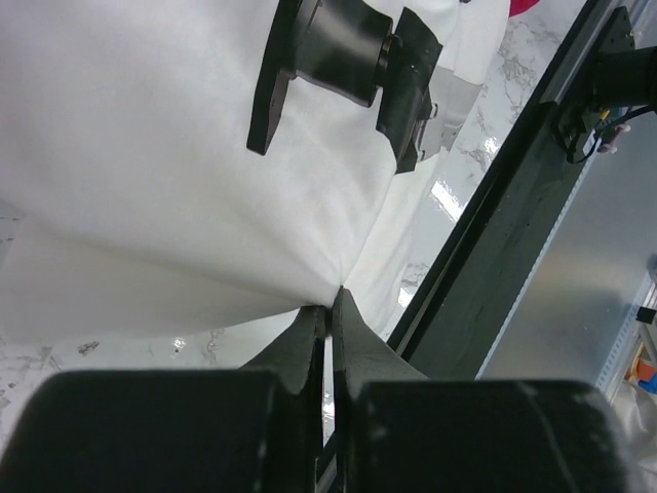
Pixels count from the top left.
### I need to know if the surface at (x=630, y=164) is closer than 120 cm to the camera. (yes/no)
Yes

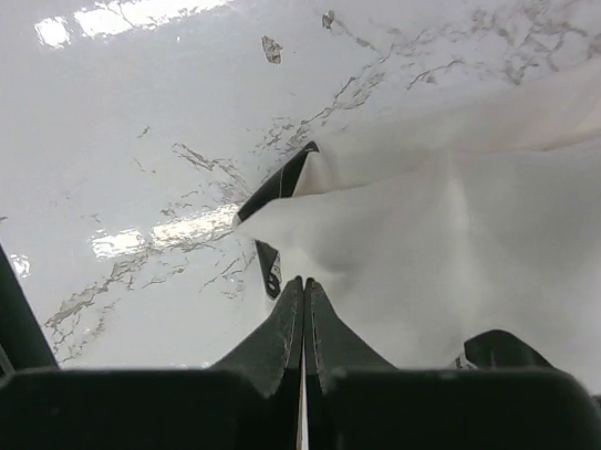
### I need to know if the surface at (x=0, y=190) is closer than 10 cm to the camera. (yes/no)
No

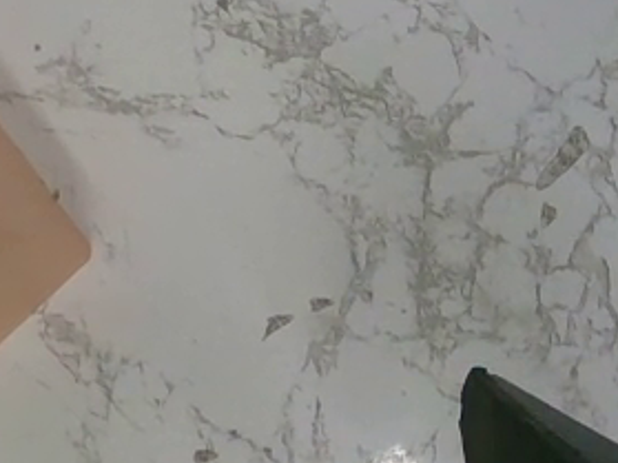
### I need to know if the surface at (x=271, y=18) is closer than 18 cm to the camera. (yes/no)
No

